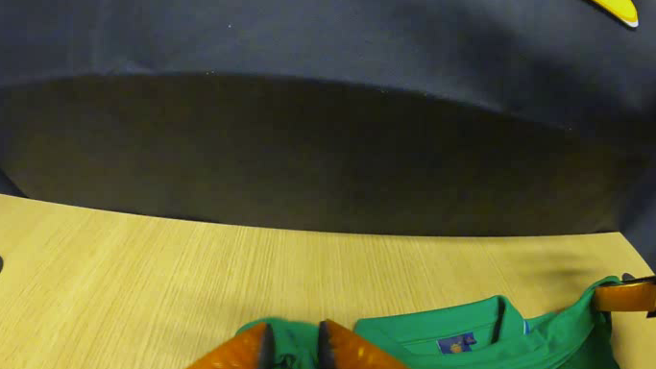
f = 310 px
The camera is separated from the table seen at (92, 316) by 17 centimeters.
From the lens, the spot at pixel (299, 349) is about 18 centimeters away.
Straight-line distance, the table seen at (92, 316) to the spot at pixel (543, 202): 49 centimeters.
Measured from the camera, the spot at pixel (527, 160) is 27 centimeters away.
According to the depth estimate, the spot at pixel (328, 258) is 29 centimeters from the camera.
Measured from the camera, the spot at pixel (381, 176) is 28 centimeters away.
